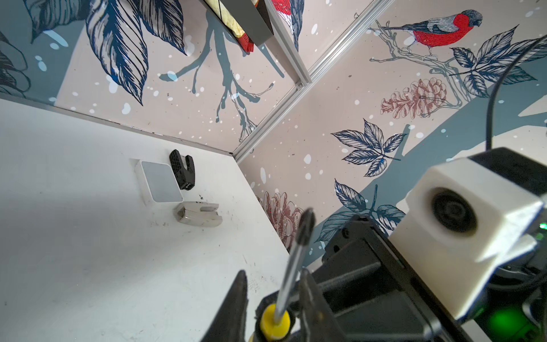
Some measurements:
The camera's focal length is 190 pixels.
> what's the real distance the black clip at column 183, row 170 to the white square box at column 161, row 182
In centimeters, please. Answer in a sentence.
The segment joining the black clip at column 183, row 170 and the white square box at column 161, row 182 has a length of 7.1 centimeters.
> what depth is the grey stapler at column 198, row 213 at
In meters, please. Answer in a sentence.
Looking through the camera, the grey stapler at column 198, row 213 is about 0.422 meters away.
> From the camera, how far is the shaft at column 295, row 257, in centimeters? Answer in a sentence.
The estimated depth of the shaft at column 295, row 257 from the camera is 6.6 centimeters.
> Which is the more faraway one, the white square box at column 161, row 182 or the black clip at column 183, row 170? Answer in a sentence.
Checking the white square box at column 161, row 182 against the black clip at column 183, row 170, the farther from the camera turns out to be the black clip.
